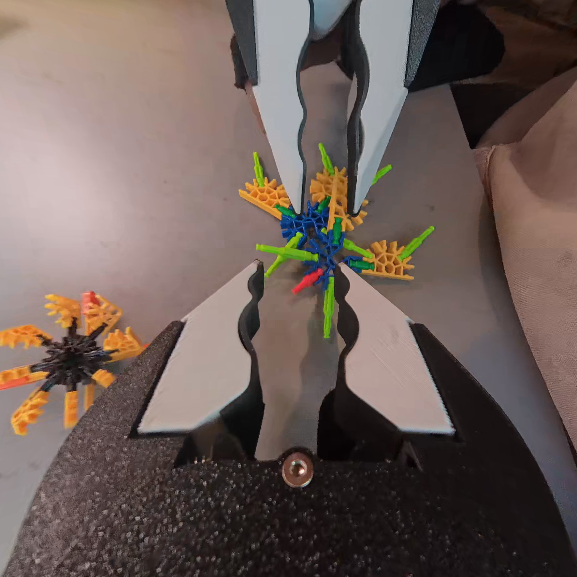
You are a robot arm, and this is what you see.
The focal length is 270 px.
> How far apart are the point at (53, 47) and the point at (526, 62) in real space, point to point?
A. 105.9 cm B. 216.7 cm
B.
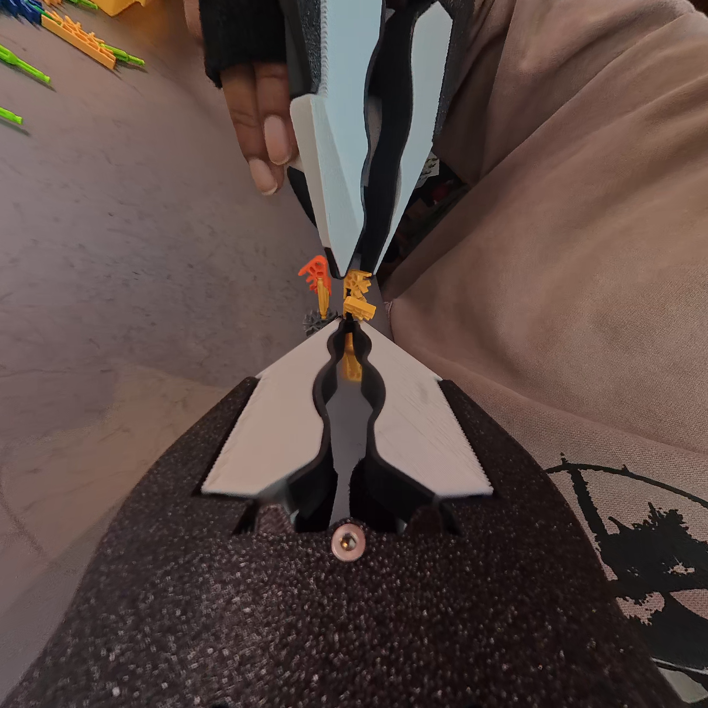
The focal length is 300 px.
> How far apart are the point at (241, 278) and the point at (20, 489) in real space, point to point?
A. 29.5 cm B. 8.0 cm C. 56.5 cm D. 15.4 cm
D.
